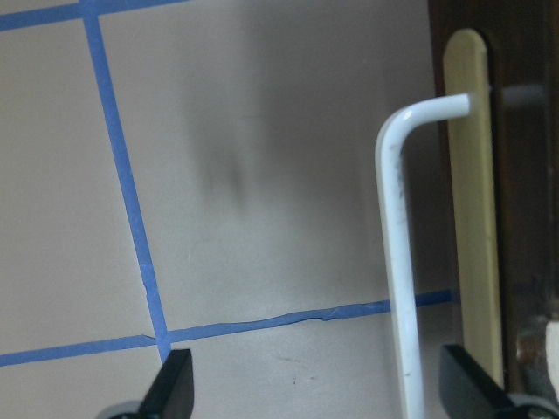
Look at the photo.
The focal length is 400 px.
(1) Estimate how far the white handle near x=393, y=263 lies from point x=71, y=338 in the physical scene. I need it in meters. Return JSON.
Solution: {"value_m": 0.273}
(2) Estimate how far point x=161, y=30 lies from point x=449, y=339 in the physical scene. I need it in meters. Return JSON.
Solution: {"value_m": 0.311}
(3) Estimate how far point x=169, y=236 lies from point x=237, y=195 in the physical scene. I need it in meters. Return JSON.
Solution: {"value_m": 0.059}
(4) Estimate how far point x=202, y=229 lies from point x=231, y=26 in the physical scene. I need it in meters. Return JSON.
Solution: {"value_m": 0.142}
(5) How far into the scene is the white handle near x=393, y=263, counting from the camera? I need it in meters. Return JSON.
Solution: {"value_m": 0.147}
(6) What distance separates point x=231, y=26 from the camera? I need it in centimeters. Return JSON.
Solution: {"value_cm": 27.3}
